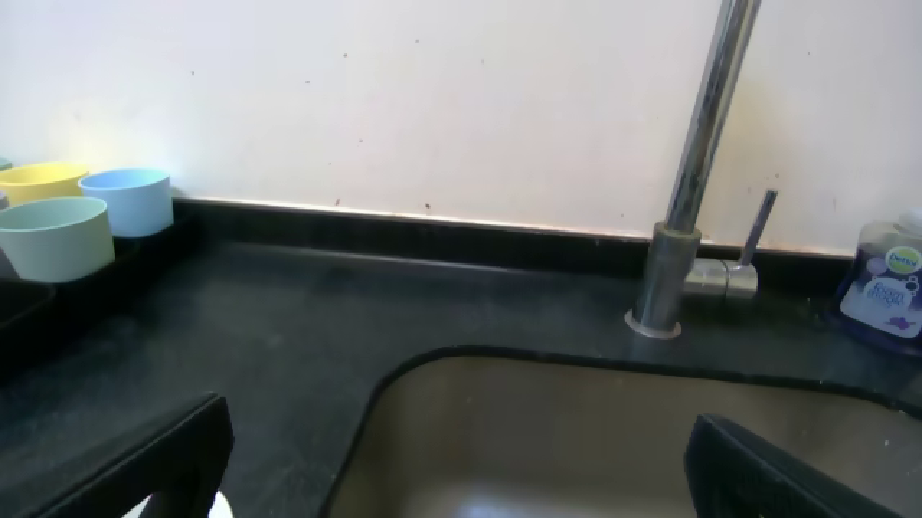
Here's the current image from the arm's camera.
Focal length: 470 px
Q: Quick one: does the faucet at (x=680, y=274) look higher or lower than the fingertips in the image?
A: In the image, the faucet at (x=680, y=274) appears higher than the fingertips.
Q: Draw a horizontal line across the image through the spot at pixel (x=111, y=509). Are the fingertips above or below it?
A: In the image, the fingertips are above the spot at pixel (x=111, y=509).
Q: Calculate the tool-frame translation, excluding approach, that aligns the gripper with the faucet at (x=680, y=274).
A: It's 17.4 cm right and 11.1 cm down.
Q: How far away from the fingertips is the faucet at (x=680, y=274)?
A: Estimated at 33.5 cm.
